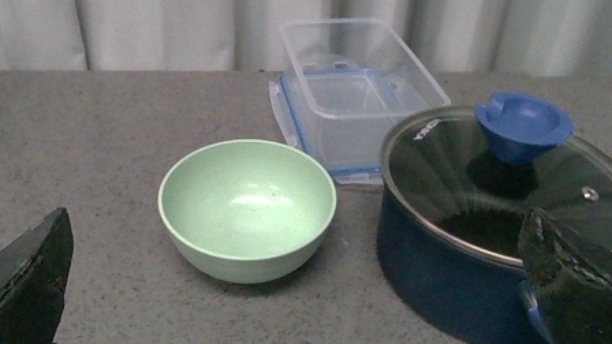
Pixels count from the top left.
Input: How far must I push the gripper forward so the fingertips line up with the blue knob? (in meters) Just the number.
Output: 0.198
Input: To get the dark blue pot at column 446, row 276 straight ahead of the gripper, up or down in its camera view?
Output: down
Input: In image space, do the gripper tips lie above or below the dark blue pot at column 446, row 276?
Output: above
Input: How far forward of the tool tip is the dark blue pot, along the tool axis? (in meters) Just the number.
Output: 0.161
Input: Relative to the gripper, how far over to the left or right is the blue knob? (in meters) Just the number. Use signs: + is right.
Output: 0.162
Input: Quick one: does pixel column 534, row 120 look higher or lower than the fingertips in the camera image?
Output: higher
